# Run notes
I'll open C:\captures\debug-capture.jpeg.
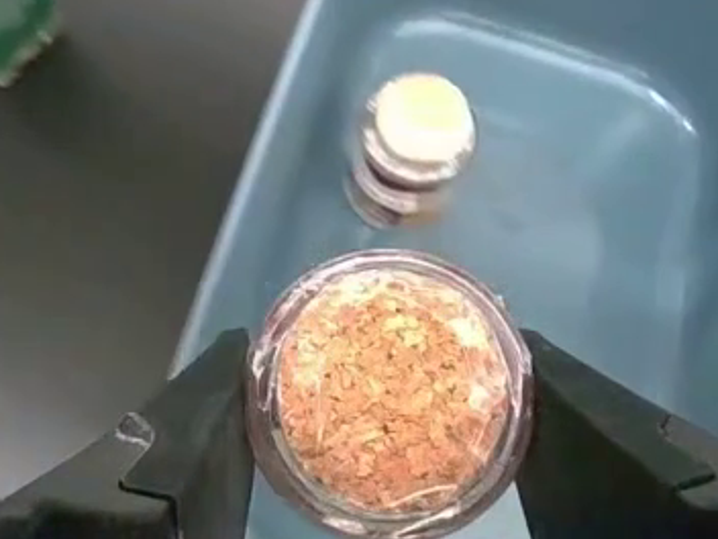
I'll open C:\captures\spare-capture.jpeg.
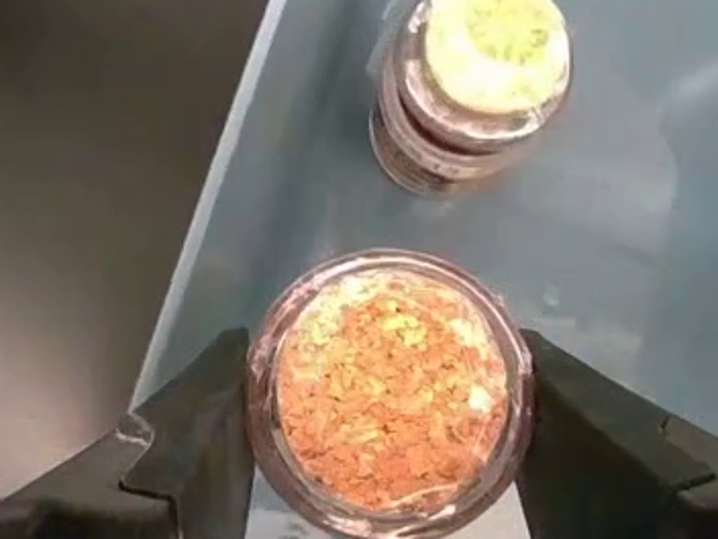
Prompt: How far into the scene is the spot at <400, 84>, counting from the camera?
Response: Looks like 0.153 metres.

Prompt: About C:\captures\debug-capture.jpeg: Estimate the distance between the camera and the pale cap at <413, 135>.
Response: It's roughly 0.222 metres from the lens.

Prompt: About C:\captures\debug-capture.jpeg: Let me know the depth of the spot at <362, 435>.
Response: Roughly 0.084 metres from the viewpoint.

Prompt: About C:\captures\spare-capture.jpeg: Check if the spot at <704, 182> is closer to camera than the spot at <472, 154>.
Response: no

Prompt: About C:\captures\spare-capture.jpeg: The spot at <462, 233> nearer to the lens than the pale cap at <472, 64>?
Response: no

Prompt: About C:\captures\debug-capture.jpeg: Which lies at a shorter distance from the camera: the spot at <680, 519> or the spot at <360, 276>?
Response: The spot at <680, 519> is closest.

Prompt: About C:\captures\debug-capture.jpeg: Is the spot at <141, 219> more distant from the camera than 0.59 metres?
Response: no

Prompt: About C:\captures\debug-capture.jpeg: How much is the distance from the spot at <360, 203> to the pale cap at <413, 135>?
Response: About 0.047 metres, straight-line.

